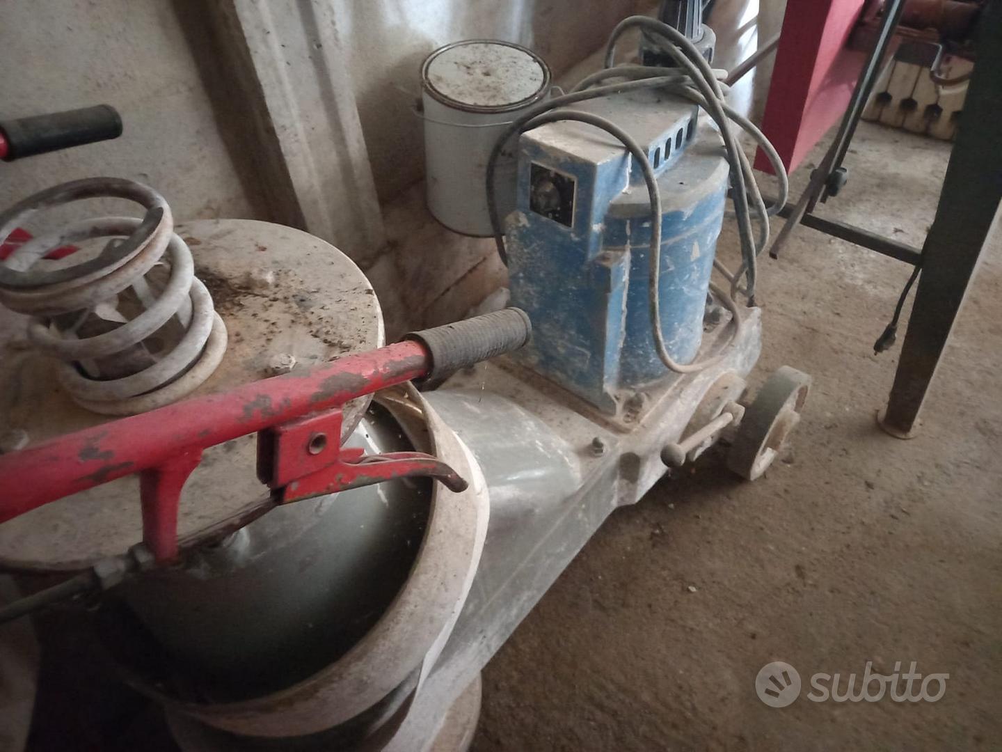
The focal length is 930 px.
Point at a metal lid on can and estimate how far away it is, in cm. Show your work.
Pixel: (485, 75)
Edges: (421, 72), (549, 79)
Apparent size = √((549 - 421)² + (79 - 72)²) = 128 px
Physical size ≈ 22.5 cm
Depth = focal length · physical size / apparent size = 930 · 22.5 / 128 = 163.5 cm
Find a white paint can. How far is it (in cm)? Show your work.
Pixel: (475, 125)
Edges: (455, 230), (491, 41)
Apparent size = √((491 - 455)² + (230 - 41)²) = 192 px
Physical size ≈ 33.8 cm
Depth = focal length · physical size / apparent size = 930 · 33.8 / 192 = 163.7 cm
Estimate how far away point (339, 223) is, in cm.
168.8
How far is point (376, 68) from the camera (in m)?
1.686
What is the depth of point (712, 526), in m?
1.826
